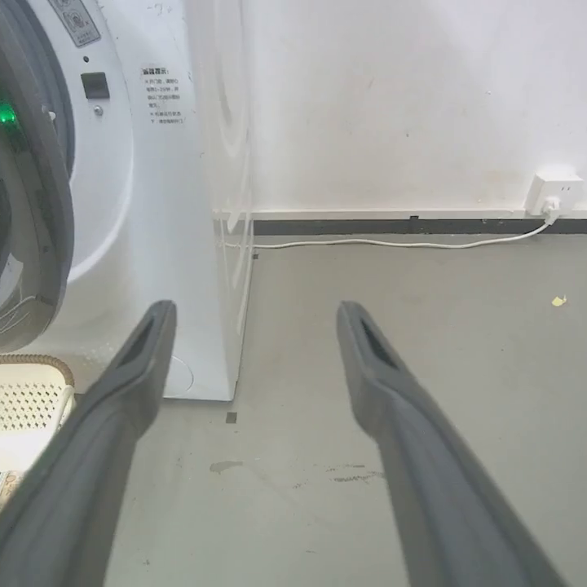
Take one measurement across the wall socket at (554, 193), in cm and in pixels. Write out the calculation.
True span ≈ 11.9 cm
Edges: (528, 193), (583, 193)
Span in pixels = 583 - 528 = 55 px
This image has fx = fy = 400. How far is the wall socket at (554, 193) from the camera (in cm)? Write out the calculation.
Distance = focal length × true span / span in pixels = 400 × 11.9 / 55 = 86.5 cm
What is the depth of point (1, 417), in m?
0.61
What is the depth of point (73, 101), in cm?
37.5
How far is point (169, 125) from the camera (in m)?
0.36
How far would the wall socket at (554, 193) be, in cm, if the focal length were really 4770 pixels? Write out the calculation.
Distance = focal length × true span / span in pixels = 4770 × 11.9 / 55 = 1032.1 cm
